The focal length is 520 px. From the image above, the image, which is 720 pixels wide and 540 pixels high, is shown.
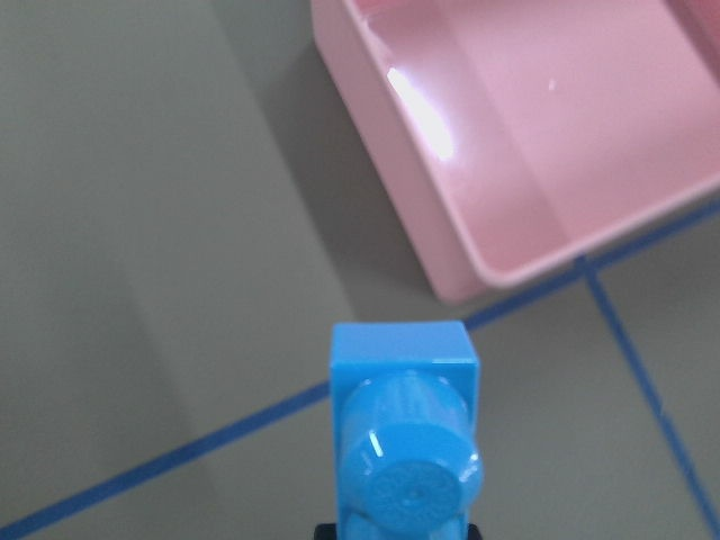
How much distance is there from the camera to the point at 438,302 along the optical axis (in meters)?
0.343

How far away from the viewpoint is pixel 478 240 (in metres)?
0.356

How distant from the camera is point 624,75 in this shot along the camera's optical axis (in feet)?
1.294

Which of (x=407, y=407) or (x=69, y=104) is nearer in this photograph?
(x=407, y=407)

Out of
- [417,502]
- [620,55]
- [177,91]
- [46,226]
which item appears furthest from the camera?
[620,55]

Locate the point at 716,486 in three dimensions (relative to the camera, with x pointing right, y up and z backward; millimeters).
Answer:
(226, -136, -331)

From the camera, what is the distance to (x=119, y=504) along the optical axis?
0.986ft

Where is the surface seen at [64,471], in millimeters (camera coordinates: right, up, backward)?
(-171, -115, -302)

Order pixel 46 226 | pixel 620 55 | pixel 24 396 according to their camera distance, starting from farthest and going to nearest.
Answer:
pixel 620 55
pixel 46 226
pixel 24 396

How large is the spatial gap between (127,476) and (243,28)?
308 mm

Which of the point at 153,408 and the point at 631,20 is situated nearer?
the point at 153,408

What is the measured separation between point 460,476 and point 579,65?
14.92 inches

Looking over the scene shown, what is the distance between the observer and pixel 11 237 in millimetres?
330

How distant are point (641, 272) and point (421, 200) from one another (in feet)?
0.554

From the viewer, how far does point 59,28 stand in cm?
36.6

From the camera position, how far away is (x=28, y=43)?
36.2 cm

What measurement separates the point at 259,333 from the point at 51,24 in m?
0.266

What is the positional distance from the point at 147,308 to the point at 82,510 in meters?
0.120

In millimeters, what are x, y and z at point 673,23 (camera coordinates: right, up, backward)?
(245, 196, -407)

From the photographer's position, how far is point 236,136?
0.358 metres

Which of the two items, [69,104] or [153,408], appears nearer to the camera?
[153,408]

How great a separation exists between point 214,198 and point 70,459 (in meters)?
0.179

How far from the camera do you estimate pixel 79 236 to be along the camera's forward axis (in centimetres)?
33.4
